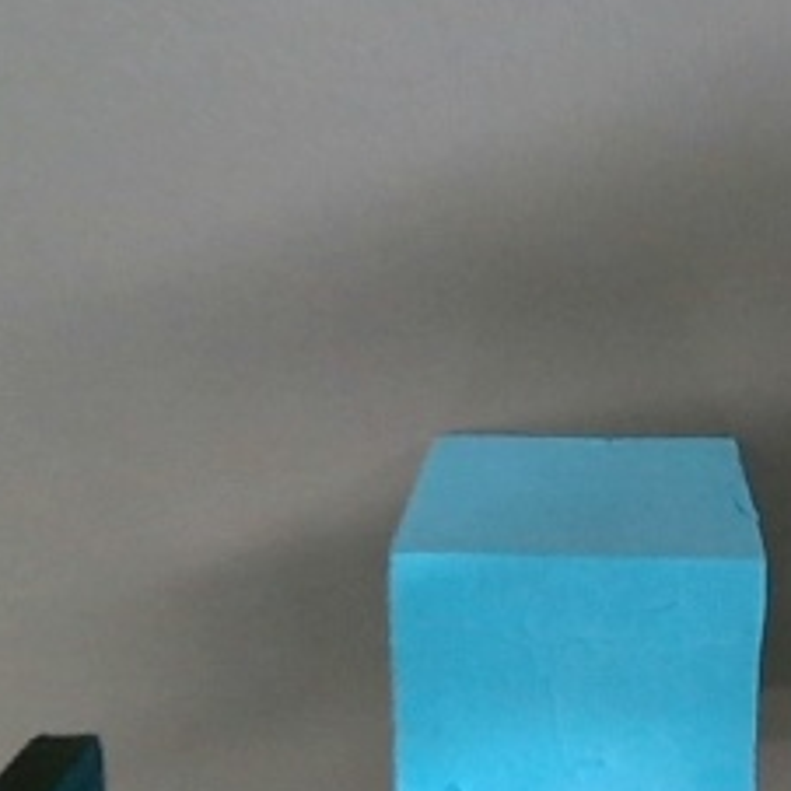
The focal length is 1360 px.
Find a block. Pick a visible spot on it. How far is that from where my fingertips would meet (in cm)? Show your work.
Where the fingertips would meet: pixel (510, 773), depth ~ 16.4 cm
Block: pixel (572, 575), depth ~ 21.0 cm
Ahead = object depth - fingertip depth = 21.0 - 16.4 = 4.6 cm
Right of the fingertips ~ 0.7 cm
Down from the fingertips ~ -1.3 cm
Total distance = sqrt(ahead**2 + right**2 + down**2) = sqrt(4.6**2 + 0.7**2 + (-1.3)**2) = 4.8 cm
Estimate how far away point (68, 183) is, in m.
0.269
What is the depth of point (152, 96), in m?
0.265
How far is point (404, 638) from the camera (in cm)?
21.6
